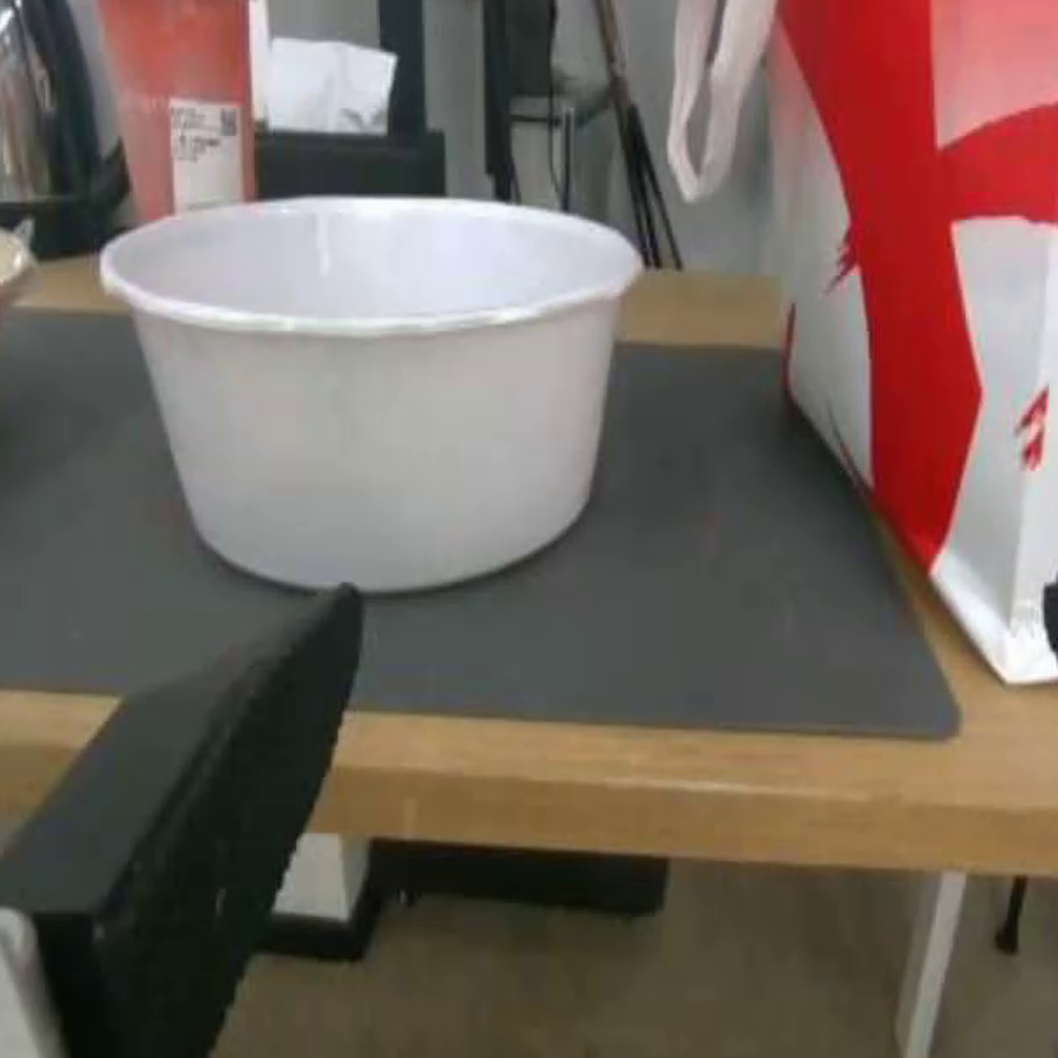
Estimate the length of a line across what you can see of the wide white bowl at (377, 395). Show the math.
Real size ~ 18.4 cm
Edge pixels: (154, 395), (605, 395)
Apparent size = 605 - 154 = 451 px
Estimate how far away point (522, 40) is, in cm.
189.2
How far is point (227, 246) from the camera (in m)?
0.436
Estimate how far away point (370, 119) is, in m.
0.796
